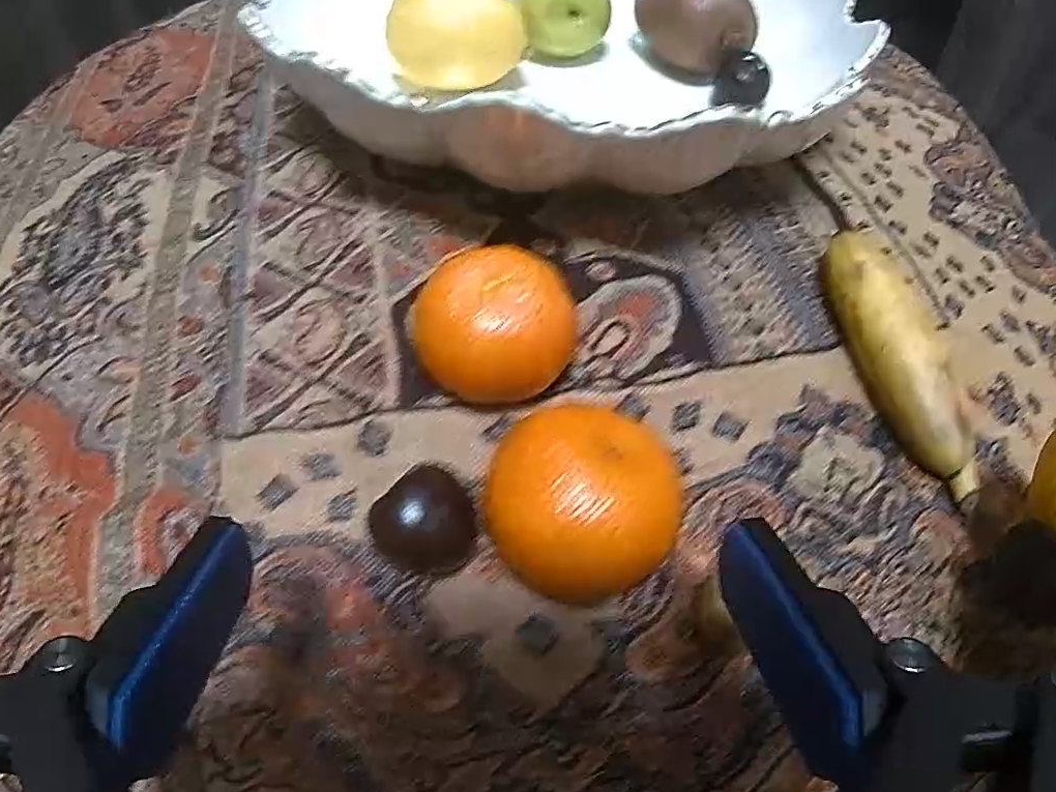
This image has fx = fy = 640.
> With only the camera's flash lighting them and equally reflective surfaces, which should I tell someone will look dimmer, the small orange mandarin at (581, 507) or the round green apple?
[A] the small orange mandarin [B] the round green apple
B
> Suppose scene points in front of the lens get negative z values. Which object's z is the maximum of the two, the round green apple or the small orange mandarin at (581, 507)?
[A] the small orange mandarin [B] the round green apple
A
> Is the brown kiwi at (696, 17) lost if only the left half of the frame is kept?
[A] yes [B] no
A
> Would the test x > width / 2 evaluate to true for the brown kiwi?
[A] no [B] yes
B
